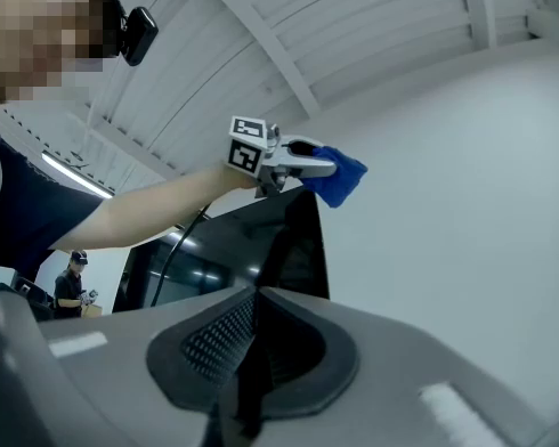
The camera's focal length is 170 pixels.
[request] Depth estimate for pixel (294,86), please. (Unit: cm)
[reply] 99
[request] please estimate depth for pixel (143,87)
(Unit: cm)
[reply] 97
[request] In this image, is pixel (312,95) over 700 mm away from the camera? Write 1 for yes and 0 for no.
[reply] 1
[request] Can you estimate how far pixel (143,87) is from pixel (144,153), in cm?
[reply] 83
